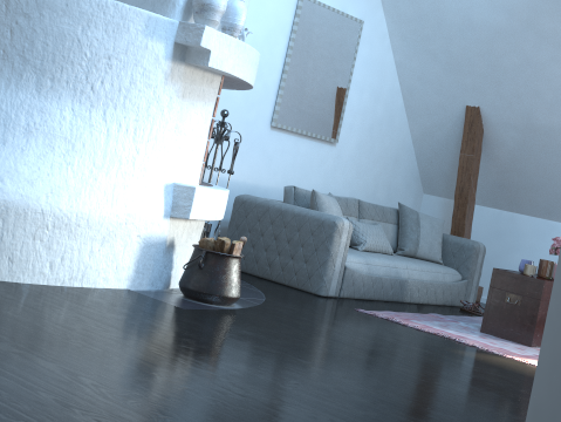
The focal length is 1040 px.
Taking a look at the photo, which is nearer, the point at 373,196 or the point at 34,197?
the point at 34,197

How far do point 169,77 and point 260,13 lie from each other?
8.97 ft

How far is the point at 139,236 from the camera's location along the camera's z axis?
6.09 meters

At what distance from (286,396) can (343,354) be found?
135 centimetres

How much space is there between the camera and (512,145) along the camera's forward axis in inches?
391

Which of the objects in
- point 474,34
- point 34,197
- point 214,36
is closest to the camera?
point 34,197

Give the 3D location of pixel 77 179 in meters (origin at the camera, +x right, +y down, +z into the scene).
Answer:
(-1.10, -0.17, 5.67)

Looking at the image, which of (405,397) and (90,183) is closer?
(405,397)

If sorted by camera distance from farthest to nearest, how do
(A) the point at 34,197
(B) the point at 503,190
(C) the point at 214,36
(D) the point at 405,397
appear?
(B) the point at 503,190, (C) the point at 214,36, (A) the point at 34,197, (D) the point at 405,397

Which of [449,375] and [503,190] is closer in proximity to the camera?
[449,375]

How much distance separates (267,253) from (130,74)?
8.75ft

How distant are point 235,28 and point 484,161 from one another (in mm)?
4638

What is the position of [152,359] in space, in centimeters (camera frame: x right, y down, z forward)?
(-52, 60, 428)

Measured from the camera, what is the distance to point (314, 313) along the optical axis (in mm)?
6828

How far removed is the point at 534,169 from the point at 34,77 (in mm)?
5718

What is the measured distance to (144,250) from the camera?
20.2ft

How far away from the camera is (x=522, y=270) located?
794cm

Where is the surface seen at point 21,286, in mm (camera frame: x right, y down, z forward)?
(-1316, 380, 5355)

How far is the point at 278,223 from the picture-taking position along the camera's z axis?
8.19m

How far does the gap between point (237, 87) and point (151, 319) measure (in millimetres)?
2555

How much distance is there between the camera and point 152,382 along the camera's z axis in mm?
3866

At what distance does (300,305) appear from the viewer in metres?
7.10

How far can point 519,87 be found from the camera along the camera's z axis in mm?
9471
